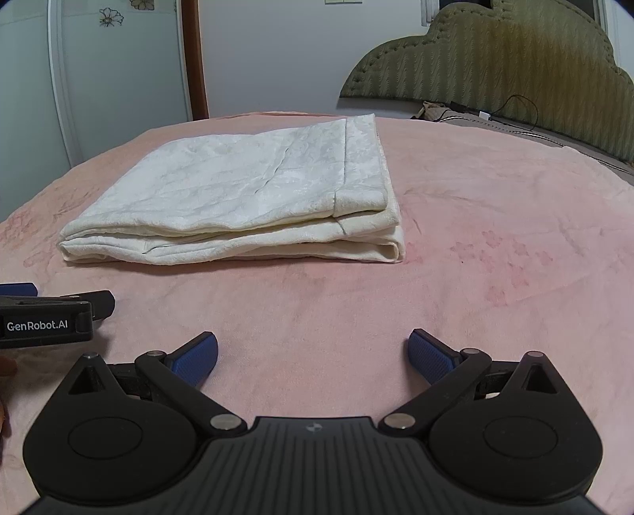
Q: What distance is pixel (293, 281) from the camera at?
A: 178mm
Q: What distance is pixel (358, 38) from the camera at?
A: 1025mm
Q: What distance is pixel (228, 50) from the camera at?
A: 1122mm
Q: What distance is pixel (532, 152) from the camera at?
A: 454mm
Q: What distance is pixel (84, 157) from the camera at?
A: 695mm
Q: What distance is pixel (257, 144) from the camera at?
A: 300mm
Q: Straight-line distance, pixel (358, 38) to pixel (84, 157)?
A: 1202mm
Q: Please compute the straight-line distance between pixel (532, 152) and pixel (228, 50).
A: 1391mm
